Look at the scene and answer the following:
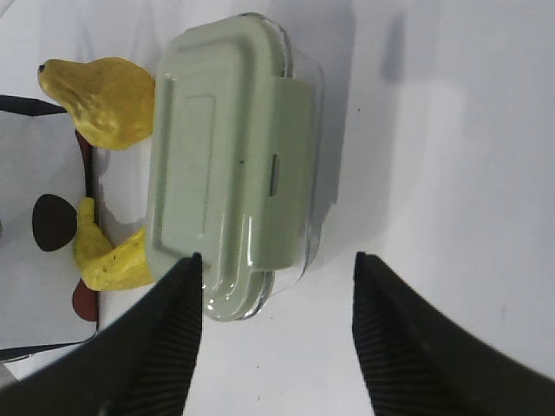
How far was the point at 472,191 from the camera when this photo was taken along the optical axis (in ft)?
0.614

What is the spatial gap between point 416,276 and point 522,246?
0.160ft

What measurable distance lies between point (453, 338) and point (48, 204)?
0.422 meters

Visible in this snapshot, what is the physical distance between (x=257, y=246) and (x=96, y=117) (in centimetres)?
20.9

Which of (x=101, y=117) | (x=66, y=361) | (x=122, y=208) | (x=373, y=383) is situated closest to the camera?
(x=66, y=361)

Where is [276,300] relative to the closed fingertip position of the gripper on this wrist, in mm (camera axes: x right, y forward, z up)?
(-1, 151, -44)

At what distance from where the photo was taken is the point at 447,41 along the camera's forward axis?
0.198 meters

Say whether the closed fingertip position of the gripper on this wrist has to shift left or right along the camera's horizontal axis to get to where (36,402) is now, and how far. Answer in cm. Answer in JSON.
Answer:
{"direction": "left", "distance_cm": 3.2}

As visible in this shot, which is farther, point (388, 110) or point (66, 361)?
point (388, 110)

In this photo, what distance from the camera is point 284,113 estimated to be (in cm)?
19.3

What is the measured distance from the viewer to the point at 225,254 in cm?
19.9

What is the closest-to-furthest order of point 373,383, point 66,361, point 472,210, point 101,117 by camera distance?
point 66,361 < point 373,383 < point 472,210 < point 101,117

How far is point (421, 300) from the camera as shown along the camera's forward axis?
3.62 inches

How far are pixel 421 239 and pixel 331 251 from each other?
0.055 m

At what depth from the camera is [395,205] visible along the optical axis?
214 mm

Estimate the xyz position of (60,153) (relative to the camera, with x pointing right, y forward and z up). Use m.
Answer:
(-0.222, 0.434, 0.039)

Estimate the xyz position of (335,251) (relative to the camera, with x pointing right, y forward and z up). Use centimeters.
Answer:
(3.1, 23.9, -3.3)

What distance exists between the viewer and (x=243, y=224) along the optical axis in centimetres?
19.6

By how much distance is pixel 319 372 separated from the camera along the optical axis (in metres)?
0.243

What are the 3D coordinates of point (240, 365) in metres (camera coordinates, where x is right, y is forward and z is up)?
(-0.027, 0.296, -0.120)

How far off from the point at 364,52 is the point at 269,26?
6.1 centimetres

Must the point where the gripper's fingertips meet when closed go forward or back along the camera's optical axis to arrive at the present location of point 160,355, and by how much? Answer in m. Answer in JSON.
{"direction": "back", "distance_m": 0.039}

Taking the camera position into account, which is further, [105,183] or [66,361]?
[105,183]

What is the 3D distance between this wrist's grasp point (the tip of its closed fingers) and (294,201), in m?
0.085

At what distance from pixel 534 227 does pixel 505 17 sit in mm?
88

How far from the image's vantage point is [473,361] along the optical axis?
0.069 metres

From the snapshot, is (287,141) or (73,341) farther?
(73,341)
